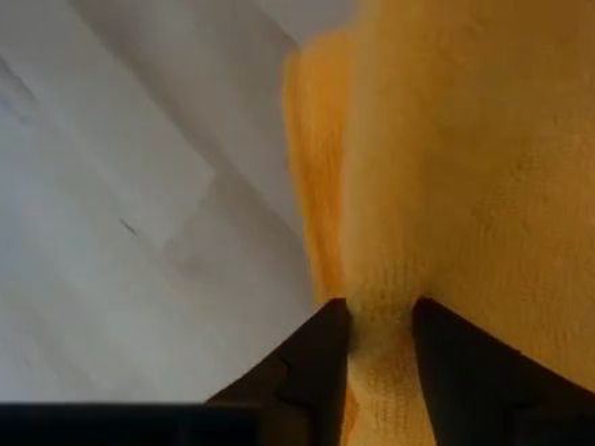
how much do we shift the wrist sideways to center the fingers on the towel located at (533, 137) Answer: Right 3.8 cm
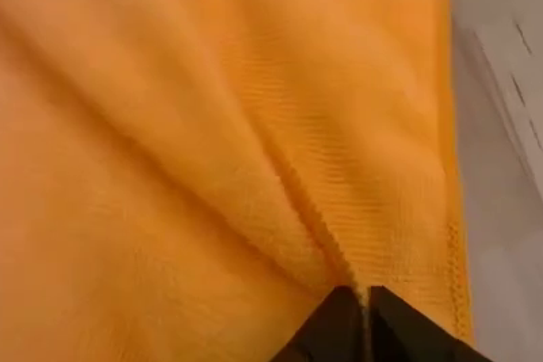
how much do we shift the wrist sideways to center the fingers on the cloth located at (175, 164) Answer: Left 5.0 cm
